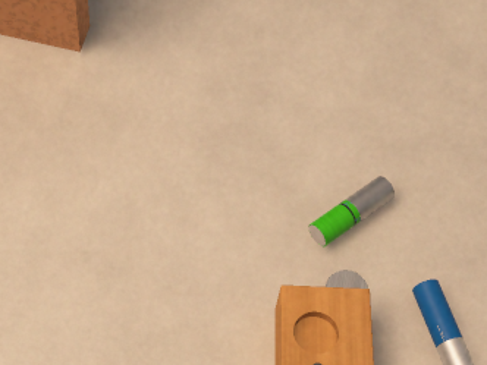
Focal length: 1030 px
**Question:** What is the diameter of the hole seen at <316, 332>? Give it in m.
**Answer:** 0.022

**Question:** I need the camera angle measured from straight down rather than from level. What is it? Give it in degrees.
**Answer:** 32

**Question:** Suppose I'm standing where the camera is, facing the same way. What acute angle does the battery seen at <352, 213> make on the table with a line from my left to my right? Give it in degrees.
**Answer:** 39

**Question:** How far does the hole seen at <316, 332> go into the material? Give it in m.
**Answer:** 0.006

